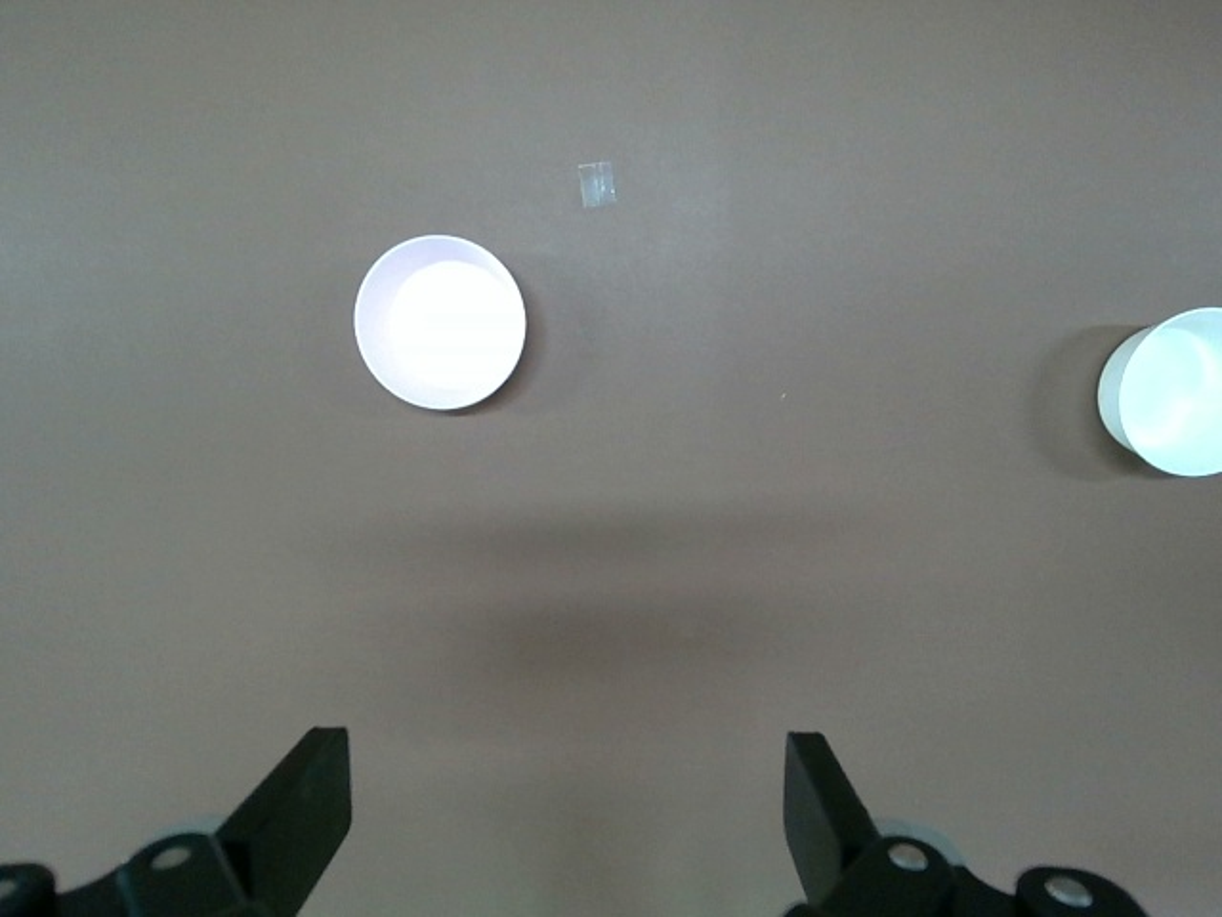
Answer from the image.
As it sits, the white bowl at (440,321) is 0.7 inches tall.
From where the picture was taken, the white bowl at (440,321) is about 21.7 inches away.
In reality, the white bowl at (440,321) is 4.7 inches wide.
